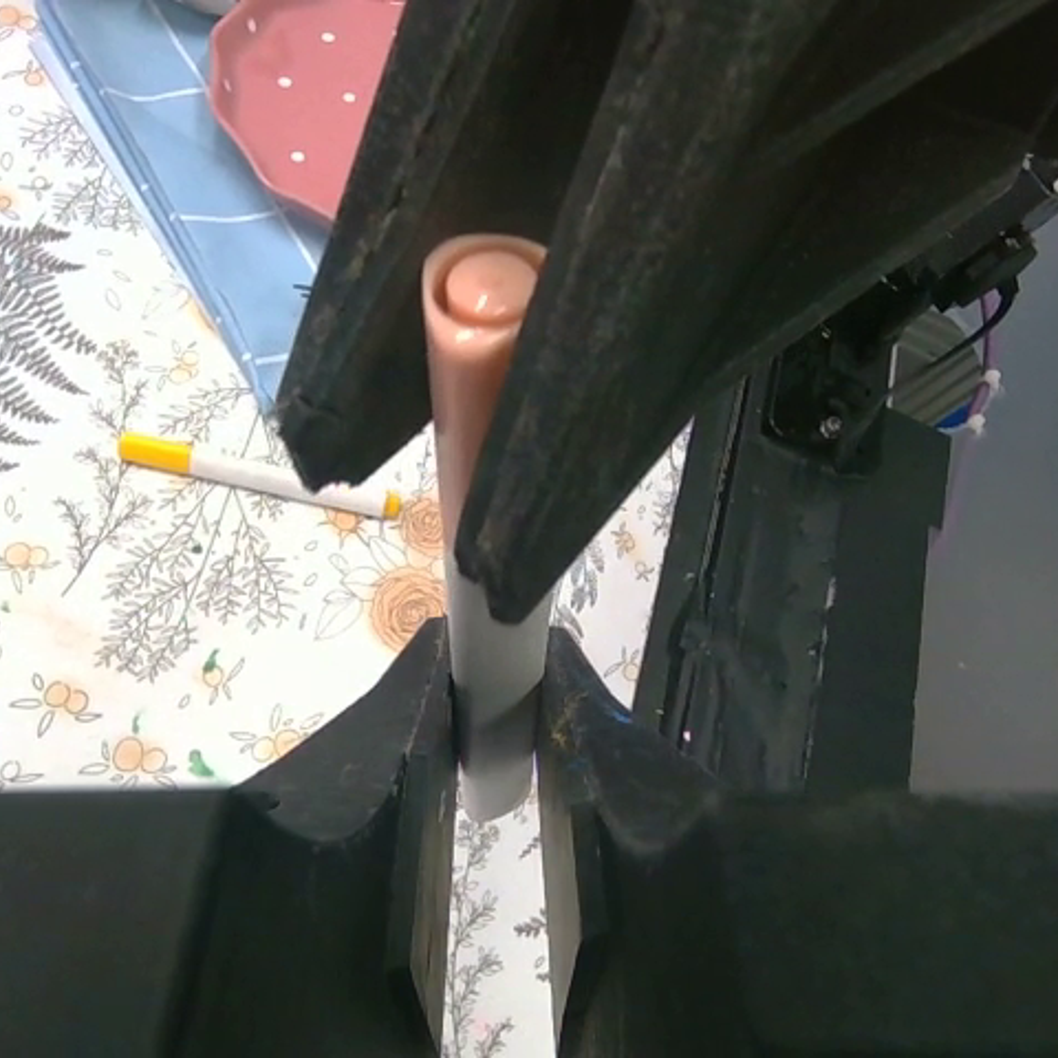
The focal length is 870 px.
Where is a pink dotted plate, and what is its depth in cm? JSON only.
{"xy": [298, 65], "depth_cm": 46.3}
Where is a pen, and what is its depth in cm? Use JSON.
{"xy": [157, 452], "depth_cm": 37.3}
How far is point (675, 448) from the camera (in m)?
0.452
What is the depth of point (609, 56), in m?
0.066
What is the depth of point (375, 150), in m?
0.063
